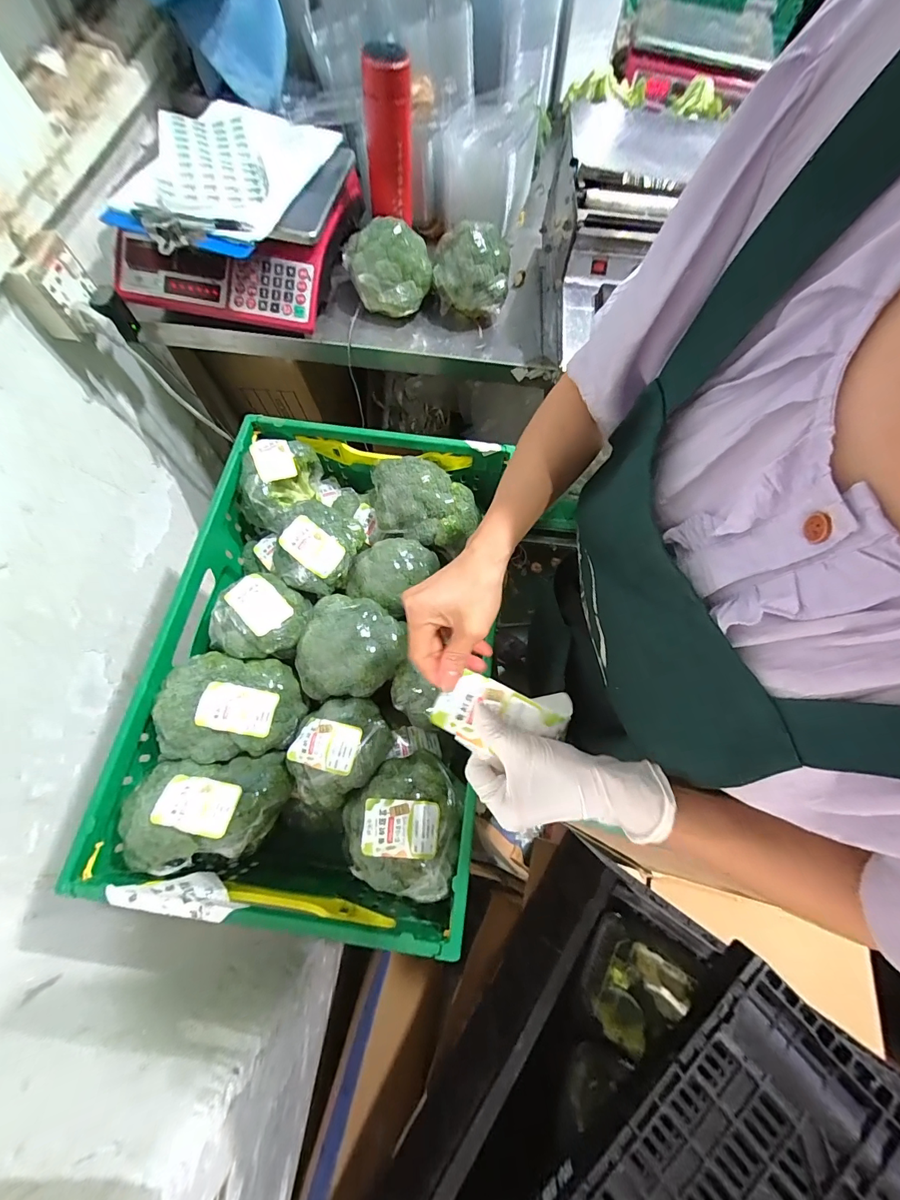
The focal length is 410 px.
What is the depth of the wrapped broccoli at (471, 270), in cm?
62.1
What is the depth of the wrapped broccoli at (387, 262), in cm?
60.5
